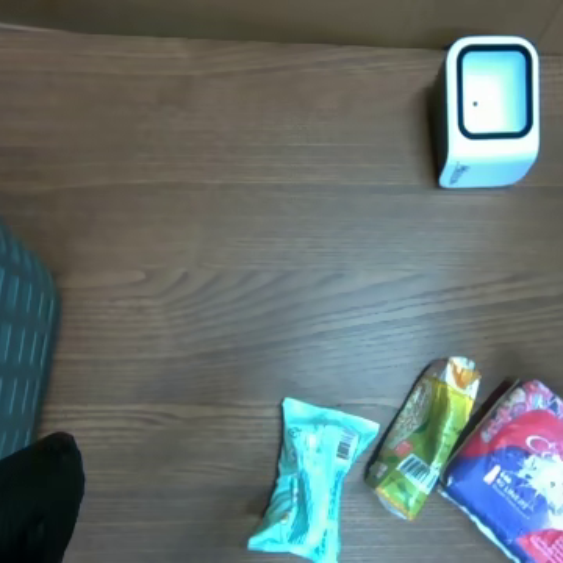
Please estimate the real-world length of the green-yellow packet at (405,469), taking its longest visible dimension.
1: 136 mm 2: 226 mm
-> 1: 136 mm
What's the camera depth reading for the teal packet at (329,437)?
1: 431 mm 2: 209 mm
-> 1: 431 mm
